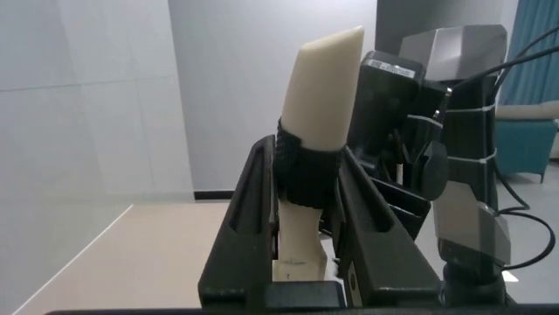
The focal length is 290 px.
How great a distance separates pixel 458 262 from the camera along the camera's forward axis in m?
0.399

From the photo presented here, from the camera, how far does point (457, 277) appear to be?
1.335 feet

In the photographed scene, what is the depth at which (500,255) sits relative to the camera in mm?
371
